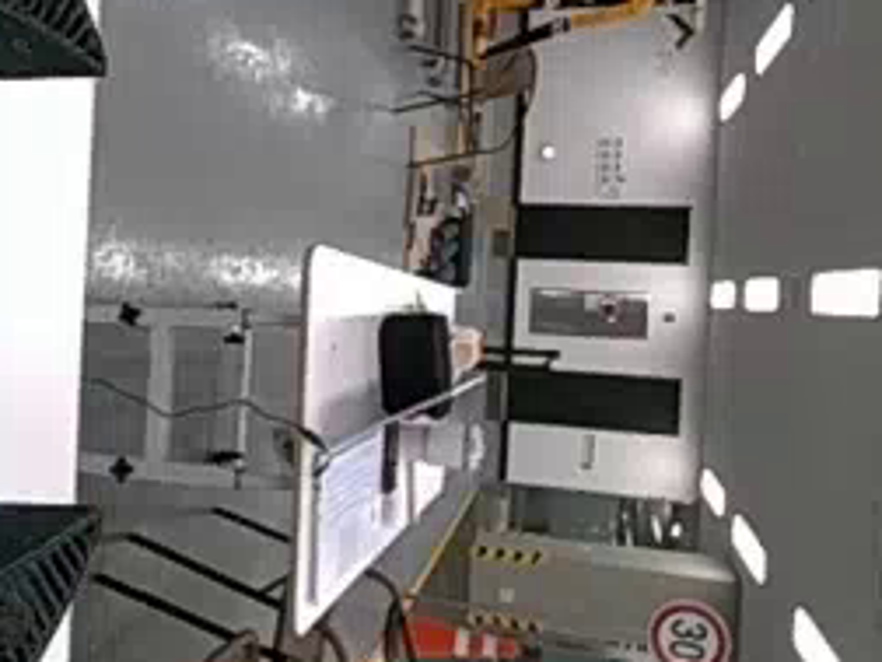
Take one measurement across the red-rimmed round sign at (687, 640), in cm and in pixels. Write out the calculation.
Physical size ≈ 43.2 cm
Endpoints: (652, 640), (729, 640)
Size in the image = 729 − 652 = 77 px
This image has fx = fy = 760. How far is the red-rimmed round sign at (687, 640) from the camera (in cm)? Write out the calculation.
Depth = focal length × physical size ÷ size in the image = 760 × 43.2 ÷ 77 = 426.4 cm
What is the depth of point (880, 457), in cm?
411.1
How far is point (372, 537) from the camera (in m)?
1.491
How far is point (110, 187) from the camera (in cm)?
183.2
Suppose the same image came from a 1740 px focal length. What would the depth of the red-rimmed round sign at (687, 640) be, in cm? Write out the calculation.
Depth = focal length × physical size ÷ size in the image = 1740 × 43.2 ÷ 77 = 976.2 cm
